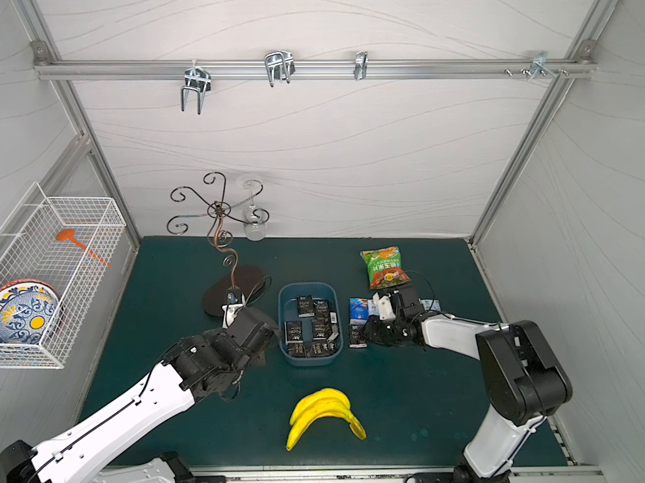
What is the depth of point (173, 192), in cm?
87.9
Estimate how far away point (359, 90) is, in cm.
88.5
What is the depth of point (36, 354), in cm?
56.6
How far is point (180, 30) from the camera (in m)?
0.784
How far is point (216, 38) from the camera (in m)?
0.795
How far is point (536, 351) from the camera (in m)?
0.519
